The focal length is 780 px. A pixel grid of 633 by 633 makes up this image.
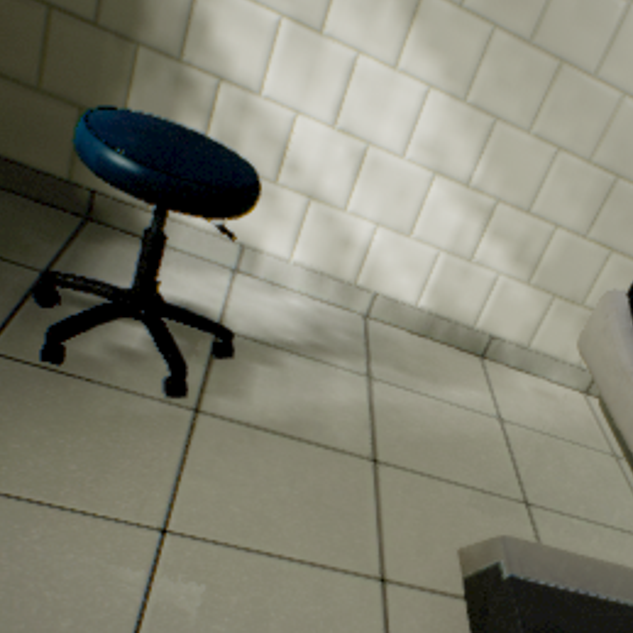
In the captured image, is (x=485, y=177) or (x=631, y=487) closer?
(x=631, y=487)

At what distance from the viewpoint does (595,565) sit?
1.86 meters

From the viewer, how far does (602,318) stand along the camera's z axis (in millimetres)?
1563

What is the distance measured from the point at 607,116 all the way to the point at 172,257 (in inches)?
63.3

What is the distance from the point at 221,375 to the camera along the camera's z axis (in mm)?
2398

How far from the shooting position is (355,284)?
311cm

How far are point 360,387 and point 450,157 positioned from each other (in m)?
0.90

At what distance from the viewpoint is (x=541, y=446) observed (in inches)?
105

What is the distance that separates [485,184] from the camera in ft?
9.61

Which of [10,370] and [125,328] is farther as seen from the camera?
[125,328]

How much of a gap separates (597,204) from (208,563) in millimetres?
2027

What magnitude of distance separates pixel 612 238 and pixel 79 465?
2.10 metres

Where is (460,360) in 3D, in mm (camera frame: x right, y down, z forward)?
(575, 176, 3093)

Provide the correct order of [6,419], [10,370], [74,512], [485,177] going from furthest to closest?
[485,177] → [10,370] → [6,419] → [74,512]

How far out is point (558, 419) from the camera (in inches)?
115

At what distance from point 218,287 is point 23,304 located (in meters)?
0.70

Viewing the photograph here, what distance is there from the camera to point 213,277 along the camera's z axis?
2.98 metres

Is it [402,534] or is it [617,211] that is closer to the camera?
[402,534]

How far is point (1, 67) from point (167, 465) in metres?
1.53

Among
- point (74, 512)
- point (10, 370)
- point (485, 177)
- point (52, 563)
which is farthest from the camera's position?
point (485, 177)

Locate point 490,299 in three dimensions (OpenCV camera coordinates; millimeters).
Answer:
(691, -64, 3106)

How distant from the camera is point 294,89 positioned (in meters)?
2.84

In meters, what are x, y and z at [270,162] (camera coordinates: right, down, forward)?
(-0.13, -0.50, 2.94)
